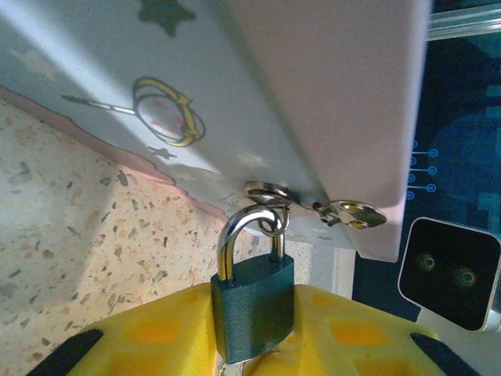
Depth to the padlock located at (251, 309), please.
roughly 81 millimeters
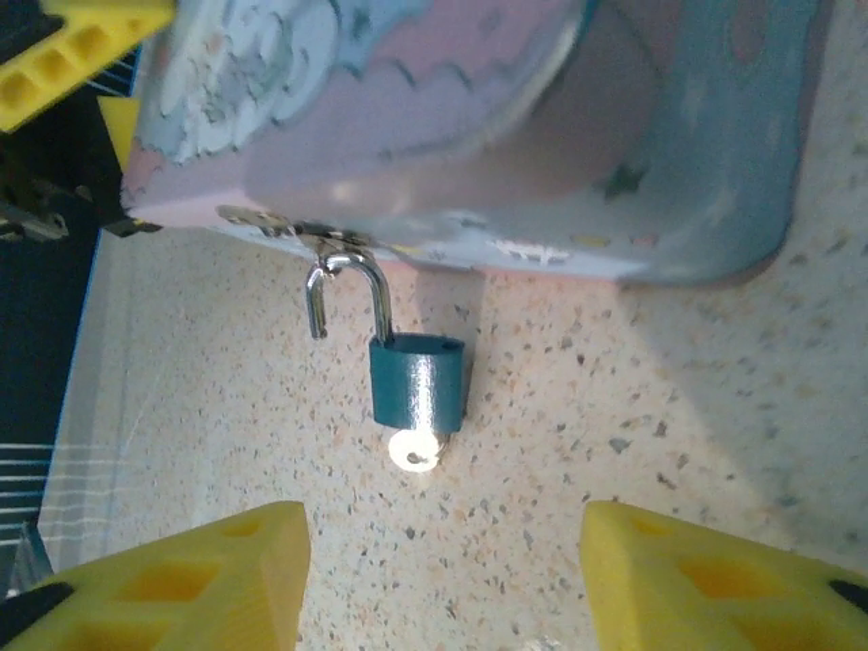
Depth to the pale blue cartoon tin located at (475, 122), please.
roughly 57 millimeters
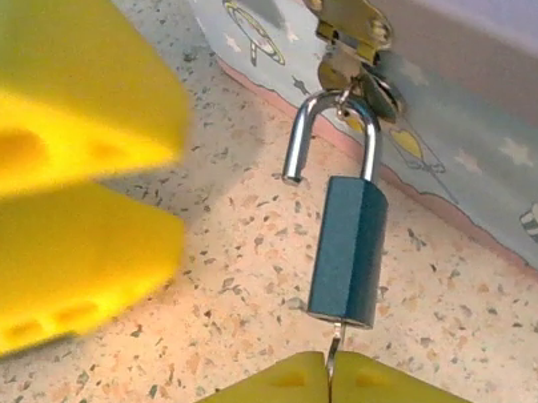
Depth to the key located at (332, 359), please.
roughly 88 millimeters
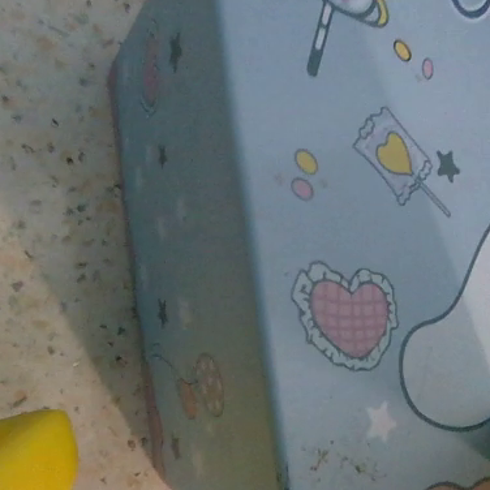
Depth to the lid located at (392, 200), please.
roughly 83 millimeters
